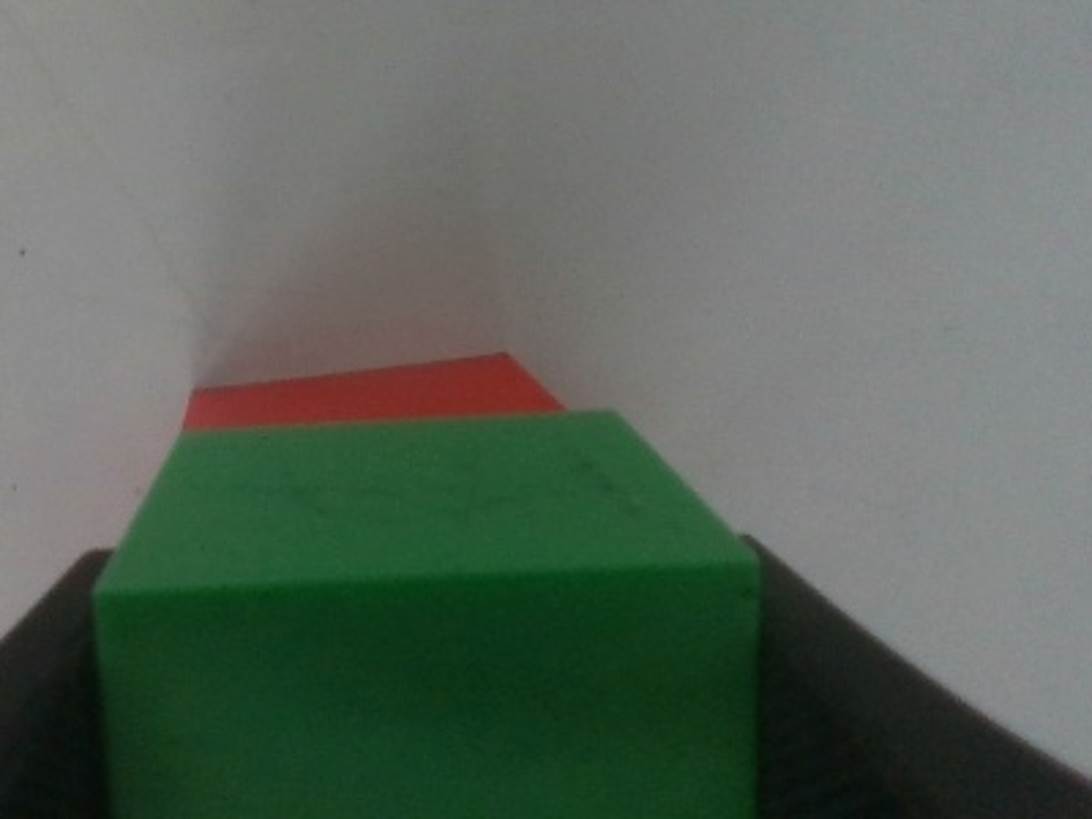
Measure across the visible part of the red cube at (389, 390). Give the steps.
True span ≈ 5.3 cm
Opposite edges: (191, 403), (537, 381)
Span in the image = sqrt((537 - 191)^2 + (403 - 381)^2) = 347 px
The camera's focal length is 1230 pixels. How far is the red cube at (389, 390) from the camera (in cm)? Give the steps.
Depth = focal length * true span / span in the image = 1230 * 5.3 / 347 = 18.8 cm
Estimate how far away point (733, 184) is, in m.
0.192
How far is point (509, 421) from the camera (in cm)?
15.8
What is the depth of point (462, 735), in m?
0.101
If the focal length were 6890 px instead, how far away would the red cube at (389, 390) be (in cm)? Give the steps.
Depth = focal length * true span / span in the image = 6890 * 5.3 / 347 = 105.2 cm
